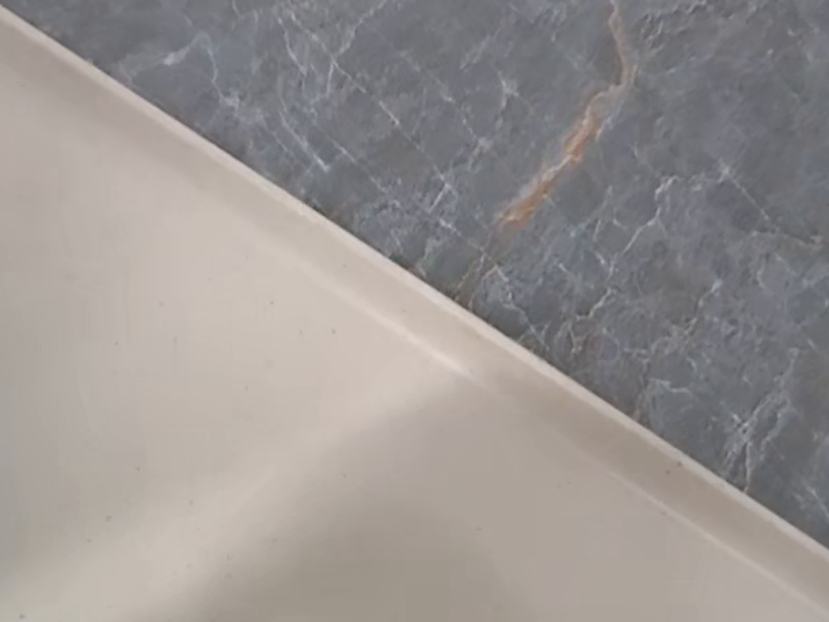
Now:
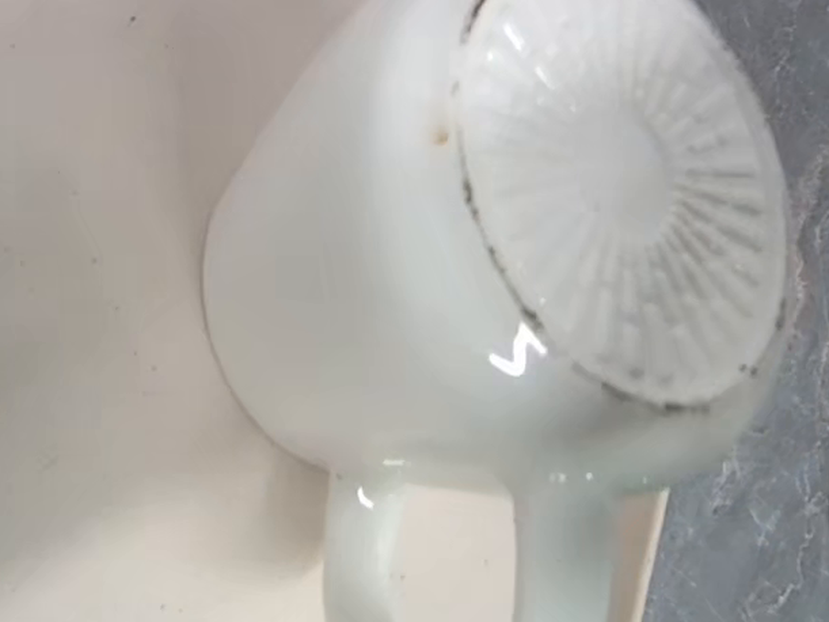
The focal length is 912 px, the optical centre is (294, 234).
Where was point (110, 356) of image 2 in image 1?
out of view
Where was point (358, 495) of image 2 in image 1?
out of view
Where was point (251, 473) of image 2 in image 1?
out of view
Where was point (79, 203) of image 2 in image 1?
out of view
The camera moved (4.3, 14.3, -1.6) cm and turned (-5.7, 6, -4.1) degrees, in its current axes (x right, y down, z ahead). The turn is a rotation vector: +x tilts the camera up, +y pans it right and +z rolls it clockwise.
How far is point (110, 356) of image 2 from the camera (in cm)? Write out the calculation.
Same point in image 1: out of view, so can't triangulate
Depth by eye ≈ 18.4 cm
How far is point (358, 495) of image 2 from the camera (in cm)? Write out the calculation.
Same point in image 1: out of view, so can't triangulate
Depth by eye ≈ 18.9 cm
